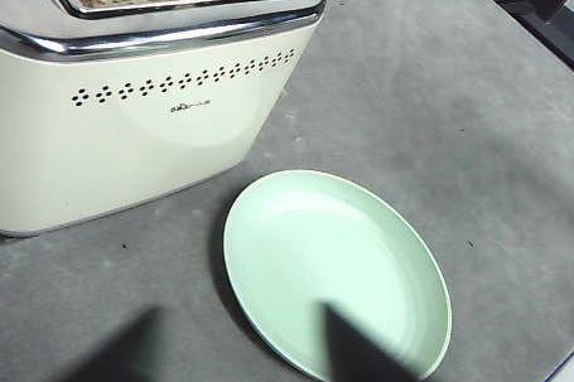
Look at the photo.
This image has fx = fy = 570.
Q: Does the TCP fall short of the plate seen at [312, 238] after 0.2 meters along its heading?
A: Yes
Q: Is the toaster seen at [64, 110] left or right of the gripper, and by how much, in m?
A: Left: 0.095 meters
Q: left or right of the gripper, the plate?
A: Right
